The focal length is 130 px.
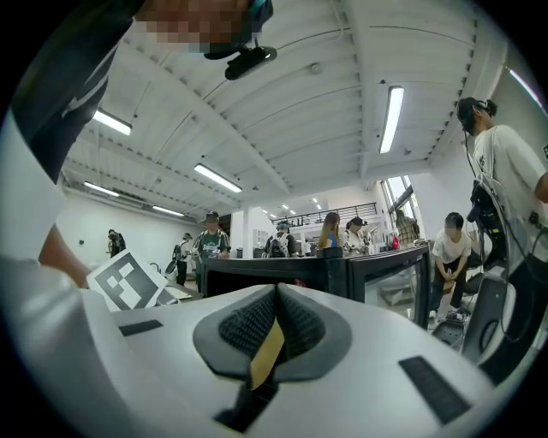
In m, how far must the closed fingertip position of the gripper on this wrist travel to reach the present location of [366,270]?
0.131

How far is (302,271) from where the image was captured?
0.225m

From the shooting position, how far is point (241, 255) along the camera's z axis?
4.311 m

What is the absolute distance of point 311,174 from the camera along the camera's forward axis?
3.216 metres

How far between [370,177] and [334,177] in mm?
959

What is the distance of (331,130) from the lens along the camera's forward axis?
6.346 ft

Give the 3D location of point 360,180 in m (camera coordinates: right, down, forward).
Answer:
(2.220, -0.970, 2.950)

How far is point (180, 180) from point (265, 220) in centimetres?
306.4

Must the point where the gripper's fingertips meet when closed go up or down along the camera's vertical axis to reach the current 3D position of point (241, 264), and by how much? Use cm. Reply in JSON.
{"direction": "down", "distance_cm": 6.3}

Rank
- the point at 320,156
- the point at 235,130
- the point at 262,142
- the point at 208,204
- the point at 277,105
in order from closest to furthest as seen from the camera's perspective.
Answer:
the point at 277,105 → the point at 235,130 → the point at 262,142 → the point at 320,156 → the point at 208,204

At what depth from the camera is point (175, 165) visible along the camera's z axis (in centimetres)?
251.1

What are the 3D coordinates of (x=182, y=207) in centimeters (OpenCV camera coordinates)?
(-369.8, -41.6, 445.5)

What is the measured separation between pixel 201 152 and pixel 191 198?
248.0cm

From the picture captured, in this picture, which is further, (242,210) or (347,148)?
(242,210)

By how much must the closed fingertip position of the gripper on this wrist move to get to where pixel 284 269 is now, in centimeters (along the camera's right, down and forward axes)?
(2.4, 5.0, 13.8)

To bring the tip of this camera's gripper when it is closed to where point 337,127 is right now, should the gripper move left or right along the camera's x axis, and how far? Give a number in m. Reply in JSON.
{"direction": "right", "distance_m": 1.083}

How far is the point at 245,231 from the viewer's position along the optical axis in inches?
163.87

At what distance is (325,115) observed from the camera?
165.1cm

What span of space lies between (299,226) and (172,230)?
513.7 centimetres

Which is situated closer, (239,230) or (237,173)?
(237,173)

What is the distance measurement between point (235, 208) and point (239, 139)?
2.806m

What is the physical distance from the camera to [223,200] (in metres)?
4.060

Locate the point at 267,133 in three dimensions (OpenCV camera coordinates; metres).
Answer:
(-0.149, -1.498, 2.026)

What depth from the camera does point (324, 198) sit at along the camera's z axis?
4.792m

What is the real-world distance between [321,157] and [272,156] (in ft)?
3.575

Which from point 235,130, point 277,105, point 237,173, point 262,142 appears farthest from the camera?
point 237,173

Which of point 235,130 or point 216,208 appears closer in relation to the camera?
point 235,130
